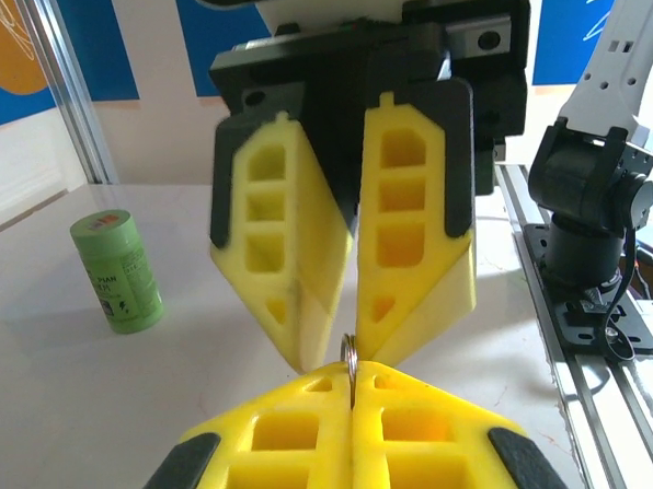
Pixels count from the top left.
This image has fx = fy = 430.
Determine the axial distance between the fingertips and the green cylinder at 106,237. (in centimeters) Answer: Around 24.6 cm forward.
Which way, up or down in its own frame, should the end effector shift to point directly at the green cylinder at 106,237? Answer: It's down in the gripper's frame.
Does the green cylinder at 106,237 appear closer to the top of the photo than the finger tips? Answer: Yes.
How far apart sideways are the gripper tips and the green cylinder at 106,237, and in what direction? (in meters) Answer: Approximately 0.203 m to the left.
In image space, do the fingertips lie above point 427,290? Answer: No.
